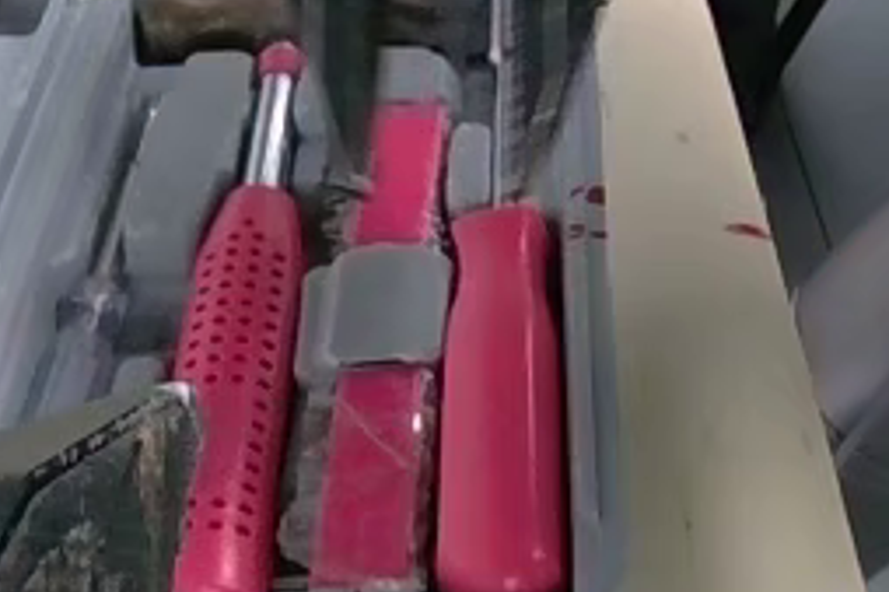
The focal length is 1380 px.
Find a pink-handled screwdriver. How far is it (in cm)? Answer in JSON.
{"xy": [239, 324], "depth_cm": 25.2}
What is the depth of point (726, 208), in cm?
30.1
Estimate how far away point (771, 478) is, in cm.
24.9
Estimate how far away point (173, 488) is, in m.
0.10
